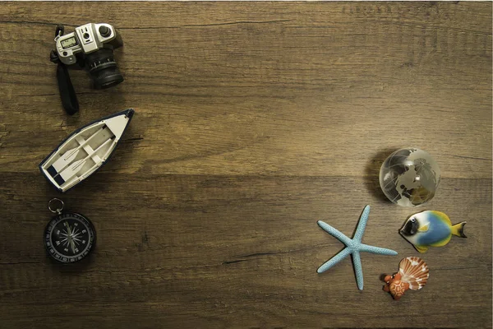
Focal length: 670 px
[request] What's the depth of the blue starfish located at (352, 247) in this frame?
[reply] The distance from the camera to the blue starfish located at (352, 247) is 23.7 inches.
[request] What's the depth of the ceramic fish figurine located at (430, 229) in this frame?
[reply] The distance from the camera to the ceramic fish figurine located at (430, 229) is 23.5 inches.
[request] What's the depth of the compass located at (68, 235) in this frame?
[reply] The distance from the camera to the compass located at (68, 235) is 23.0 inches.
